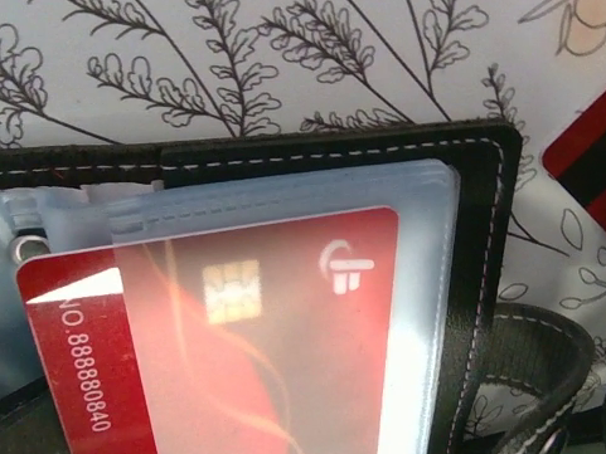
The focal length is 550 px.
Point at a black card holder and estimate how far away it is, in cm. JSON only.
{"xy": [475, 146], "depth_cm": 9.0}
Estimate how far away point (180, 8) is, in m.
0.073
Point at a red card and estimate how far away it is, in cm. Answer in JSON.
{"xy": [227, 320], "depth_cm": 8.1}
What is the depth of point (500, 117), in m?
0.092
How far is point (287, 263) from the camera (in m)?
0.081
